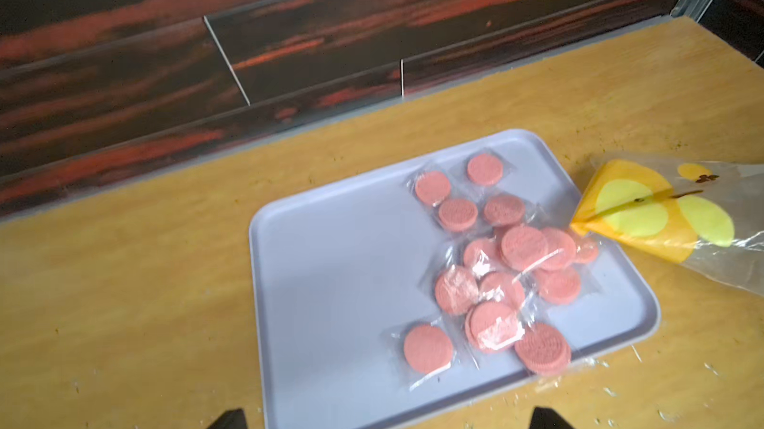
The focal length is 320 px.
Would a 5 in advance of the gripper leave its fingertips short of the spot where they're even with the ziploc bag near (733, 220)? Return a boolean. -> true
Hey, can you tell whether the gripper is left or right of the lilac tray near (343, 242) in this picture? -> right
Which direction, right or left, gets the lilac tray near (343, 242) over to the ziploc bag near (733, 220)? -> right
Would the fingertips move past the lilac tray near (343, 242) with the gripper advancing 4.9 in? Return a boolean. -> false
